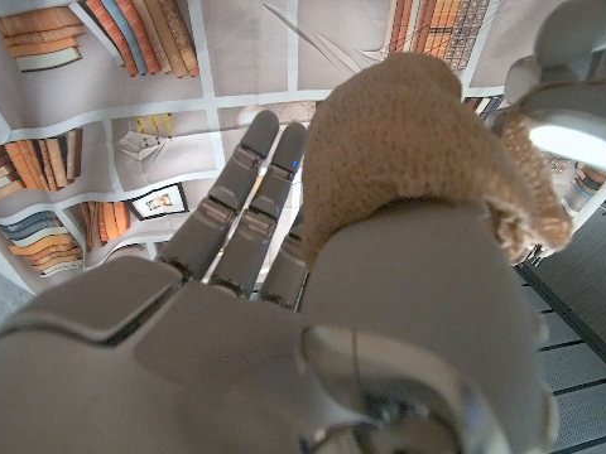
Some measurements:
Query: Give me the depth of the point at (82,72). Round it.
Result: 44 cm.
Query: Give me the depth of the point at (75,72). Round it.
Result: 44 cm.
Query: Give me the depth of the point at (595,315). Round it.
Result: 163 cm.
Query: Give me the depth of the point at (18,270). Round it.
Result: 63 cm.
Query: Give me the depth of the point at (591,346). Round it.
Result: 164 cm.
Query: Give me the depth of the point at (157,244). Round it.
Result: 68 cm.
